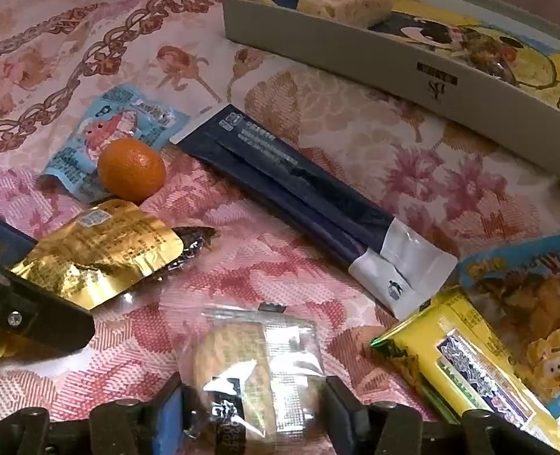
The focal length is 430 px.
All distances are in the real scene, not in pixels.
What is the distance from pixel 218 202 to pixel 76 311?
4.39 inches

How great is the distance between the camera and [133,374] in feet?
0.508

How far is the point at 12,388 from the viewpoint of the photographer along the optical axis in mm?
125

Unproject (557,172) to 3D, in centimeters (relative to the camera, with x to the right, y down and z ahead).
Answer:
(14.4, -3.3, 19.1)

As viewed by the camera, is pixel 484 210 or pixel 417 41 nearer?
pixel 484 210

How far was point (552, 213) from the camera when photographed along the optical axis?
0.646 ft

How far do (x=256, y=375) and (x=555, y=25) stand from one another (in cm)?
43.1

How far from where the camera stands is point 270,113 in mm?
259

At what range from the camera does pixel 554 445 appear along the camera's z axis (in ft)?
0.439

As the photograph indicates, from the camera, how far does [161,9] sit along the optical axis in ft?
1.079

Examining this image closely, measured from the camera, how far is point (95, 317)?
0.542ft

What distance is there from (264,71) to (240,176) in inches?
3.34

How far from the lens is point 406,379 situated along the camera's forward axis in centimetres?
16.4

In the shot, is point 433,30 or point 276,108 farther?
point 433,30

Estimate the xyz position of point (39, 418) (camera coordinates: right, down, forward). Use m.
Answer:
(-0.052, 0.040, 0.076)

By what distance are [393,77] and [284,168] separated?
0.267 feet

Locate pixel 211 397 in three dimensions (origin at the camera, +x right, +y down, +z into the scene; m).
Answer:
(-0.020, 0.049, 0.118)

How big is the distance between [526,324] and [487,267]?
0.039m

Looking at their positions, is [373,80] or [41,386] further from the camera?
[373,80]

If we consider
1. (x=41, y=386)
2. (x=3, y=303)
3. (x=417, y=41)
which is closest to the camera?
(x=3, y=303)

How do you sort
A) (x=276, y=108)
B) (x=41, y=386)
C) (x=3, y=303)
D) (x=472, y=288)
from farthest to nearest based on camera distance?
(x=276, y=108) > (x=472, y=288) > (x=41, y=386) > (x=3, y=303)

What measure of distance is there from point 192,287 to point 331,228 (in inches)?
2.86

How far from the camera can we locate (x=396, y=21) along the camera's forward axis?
34.9 cm
